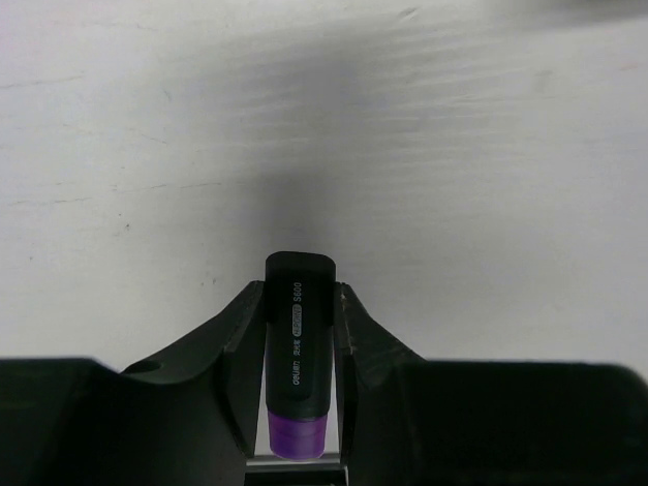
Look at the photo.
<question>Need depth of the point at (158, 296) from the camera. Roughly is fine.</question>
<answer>Around 19 centimetres.</answer>
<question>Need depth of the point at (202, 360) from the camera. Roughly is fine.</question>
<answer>Around 8 centimetres.</answer>
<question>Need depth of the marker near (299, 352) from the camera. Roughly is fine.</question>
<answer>Around 14 centimetres.</answer>
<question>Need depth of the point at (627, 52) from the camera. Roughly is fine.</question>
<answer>Around 13 centimetres.</answer>
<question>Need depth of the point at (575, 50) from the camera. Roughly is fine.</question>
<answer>Around 13 centimetres.</answer>
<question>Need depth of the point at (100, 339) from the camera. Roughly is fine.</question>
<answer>Around 20 centimetres.</answer>
